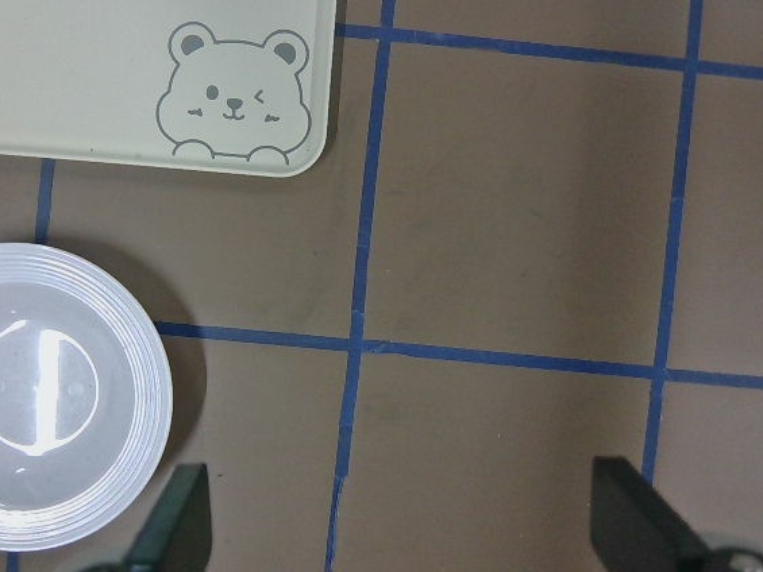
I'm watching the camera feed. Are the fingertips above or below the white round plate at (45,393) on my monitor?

below

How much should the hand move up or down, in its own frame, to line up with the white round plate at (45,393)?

8.8 centimetres down

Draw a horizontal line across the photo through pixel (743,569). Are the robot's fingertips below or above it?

above

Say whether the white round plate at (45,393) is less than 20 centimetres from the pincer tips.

no

